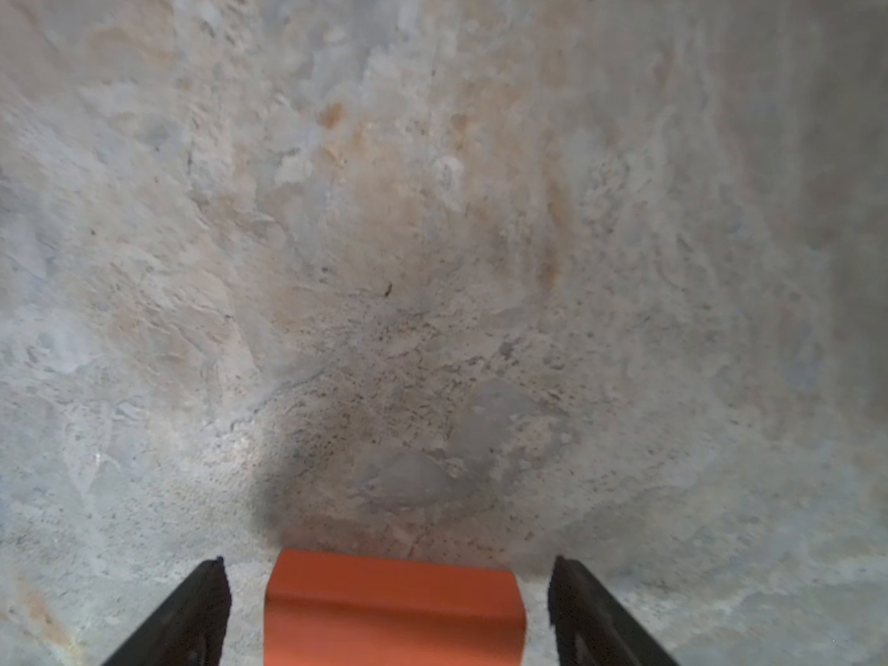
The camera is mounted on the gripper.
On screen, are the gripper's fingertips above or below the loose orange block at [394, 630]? above
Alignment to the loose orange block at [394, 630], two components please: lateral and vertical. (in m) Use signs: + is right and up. [+0.003, -0.008]
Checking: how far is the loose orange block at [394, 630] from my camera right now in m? 0.094
